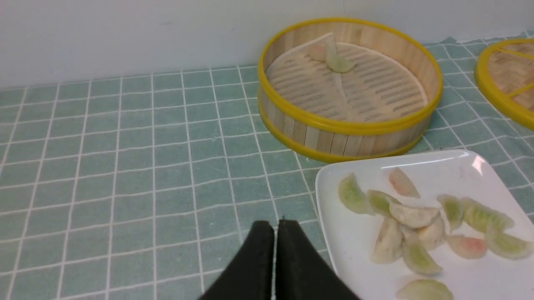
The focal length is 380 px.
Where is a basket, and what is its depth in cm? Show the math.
Location: (368, 102)
Edge pixels: (258, 90), (441, 90)
Size in the image = 441 - 258 = 183 px
True size ~ 25.1 cm
Depth = focal length * true size / size in the image = 380 * 25.1 / 183 = 52.1 cm
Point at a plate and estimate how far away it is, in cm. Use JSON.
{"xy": [453, 172], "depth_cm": 49.0}
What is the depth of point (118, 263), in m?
0.403
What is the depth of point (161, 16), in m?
0.560
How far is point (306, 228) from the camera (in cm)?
43.8
